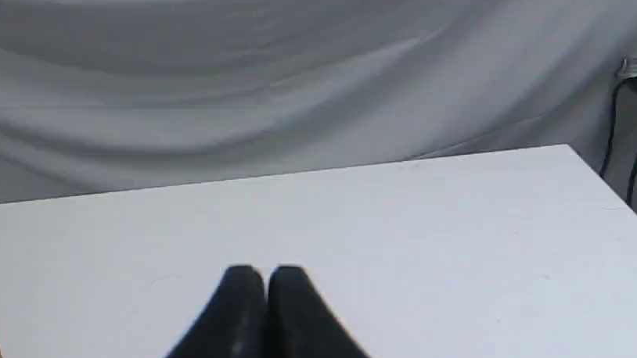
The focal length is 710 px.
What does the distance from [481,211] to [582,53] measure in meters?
0.747

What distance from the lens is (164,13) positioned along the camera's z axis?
1170 millimetres

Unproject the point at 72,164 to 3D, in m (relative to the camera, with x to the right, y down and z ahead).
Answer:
(-0.475, -0.027, 1.348)

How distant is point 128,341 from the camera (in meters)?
0.498

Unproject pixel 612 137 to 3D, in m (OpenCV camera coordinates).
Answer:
(0.527, -0.077, 1.336)

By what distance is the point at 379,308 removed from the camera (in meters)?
0.517

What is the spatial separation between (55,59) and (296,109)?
44.4 cm

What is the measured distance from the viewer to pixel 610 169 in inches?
52.49

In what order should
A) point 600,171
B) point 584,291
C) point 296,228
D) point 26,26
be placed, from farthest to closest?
point 600,171, point 26,26, point 296,228, point 584,291

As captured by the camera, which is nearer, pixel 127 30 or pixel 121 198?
pixel 121 198

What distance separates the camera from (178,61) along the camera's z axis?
1.230 m

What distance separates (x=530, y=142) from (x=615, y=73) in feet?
0.605

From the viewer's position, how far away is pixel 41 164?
134.5 cm

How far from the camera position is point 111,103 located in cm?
128.7

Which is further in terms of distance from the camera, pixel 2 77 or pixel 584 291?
pixel 2 77

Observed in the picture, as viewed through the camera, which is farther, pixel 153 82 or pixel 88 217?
pixel 153 82

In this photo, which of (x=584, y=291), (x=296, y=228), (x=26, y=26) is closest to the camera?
(x=584, y=291)

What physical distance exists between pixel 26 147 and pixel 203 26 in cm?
43.4

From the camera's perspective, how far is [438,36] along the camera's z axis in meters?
1.248

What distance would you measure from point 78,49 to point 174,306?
82.0 centimetres

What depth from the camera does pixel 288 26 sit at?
119.4 centimetres

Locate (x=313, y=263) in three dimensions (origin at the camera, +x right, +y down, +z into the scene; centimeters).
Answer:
(-0.4, 6.7, 57.1)

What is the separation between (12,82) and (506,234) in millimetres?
998
